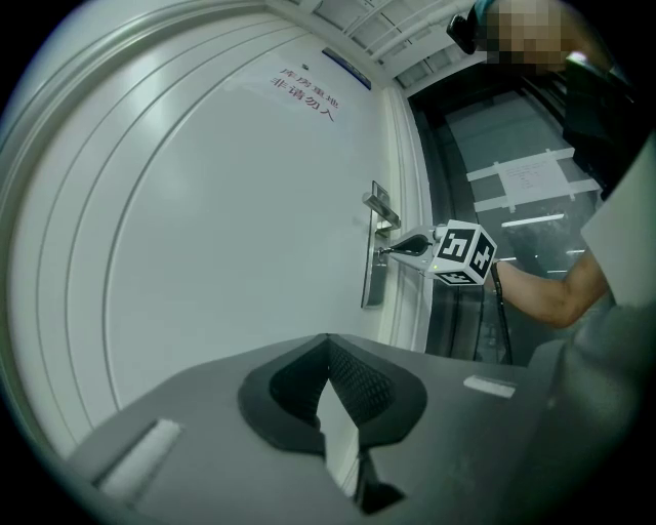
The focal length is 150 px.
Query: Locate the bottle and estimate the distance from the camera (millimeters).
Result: There isn't a bottle in this view.
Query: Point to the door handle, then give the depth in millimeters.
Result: (384,212), 299 millimetres
